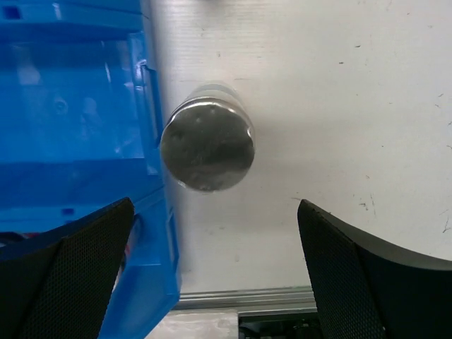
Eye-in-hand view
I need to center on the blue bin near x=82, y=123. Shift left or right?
Left.

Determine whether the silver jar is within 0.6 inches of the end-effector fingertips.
Nope.

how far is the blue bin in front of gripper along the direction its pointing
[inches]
5.8 inches.

